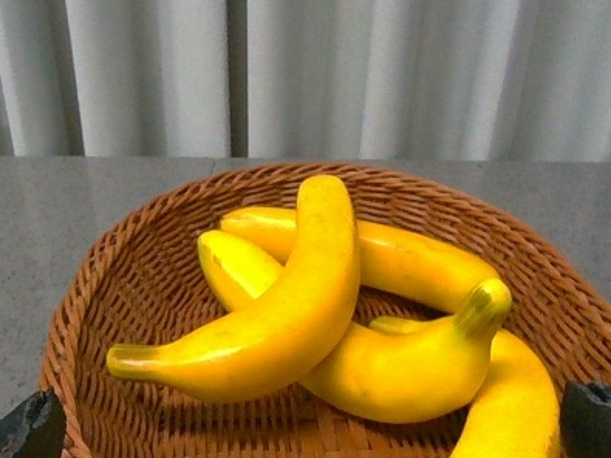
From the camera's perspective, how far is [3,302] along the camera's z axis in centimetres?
38.6

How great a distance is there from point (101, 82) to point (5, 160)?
0.423ft

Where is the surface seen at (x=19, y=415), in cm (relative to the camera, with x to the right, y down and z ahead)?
(-4.3, 2.8, 8.7)

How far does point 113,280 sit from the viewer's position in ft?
1.03

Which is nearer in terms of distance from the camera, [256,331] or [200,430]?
[256,331]

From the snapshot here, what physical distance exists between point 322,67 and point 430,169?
6.00 inches

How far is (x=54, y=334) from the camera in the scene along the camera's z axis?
0.26 meters

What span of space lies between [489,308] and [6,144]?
584mm

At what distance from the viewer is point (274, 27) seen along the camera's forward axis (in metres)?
0.59

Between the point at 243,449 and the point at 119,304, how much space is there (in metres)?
0.10

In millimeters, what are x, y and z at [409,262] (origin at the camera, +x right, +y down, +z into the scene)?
(60, 20, 370)

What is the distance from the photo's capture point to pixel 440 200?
1.336 feet

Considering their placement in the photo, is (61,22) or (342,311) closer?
(342,311)

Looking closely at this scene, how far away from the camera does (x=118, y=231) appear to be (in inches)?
13.50

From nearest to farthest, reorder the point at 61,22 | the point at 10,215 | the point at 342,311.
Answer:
the point at 342,311, the point at 10,215, the point at 61,22

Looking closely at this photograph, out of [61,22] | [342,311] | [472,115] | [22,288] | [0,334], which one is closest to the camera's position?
[342,311]

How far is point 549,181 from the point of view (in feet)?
2.07

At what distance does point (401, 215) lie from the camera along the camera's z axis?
421 mm

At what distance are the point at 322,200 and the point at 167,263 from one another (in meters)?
0.10

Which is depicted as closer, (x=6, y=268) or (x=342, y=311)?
(x=342, y=311)

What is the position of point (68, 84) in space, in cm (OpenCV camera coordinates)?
(-24.6, -15.0, 62.5)

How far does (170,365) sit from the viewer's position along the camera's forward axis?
0.25m

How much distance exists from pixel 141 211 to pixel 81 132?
0.33 m
